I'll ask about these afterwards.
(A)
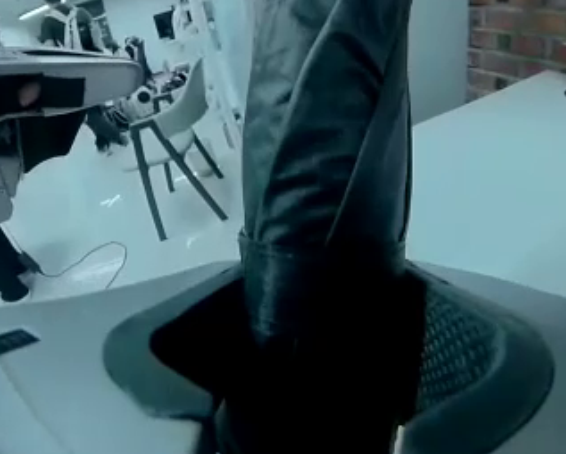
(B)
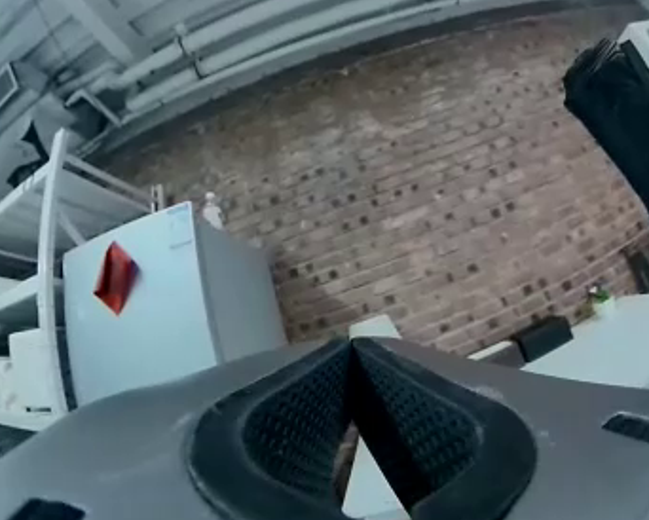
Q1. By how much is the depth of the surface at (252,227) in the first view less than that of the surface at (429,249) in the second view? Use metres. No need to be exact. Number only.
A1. 1.04

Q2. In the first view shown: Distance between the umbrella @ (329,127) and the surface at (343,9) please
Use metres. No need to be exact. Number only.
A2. 0.03

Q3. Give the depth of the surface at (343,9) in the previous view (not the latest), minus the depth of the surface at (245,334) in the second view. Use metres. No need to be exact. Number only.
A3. -0.75

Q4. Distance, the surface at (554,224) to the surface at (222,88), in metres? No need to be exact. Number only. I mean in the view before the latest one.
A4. 0.93

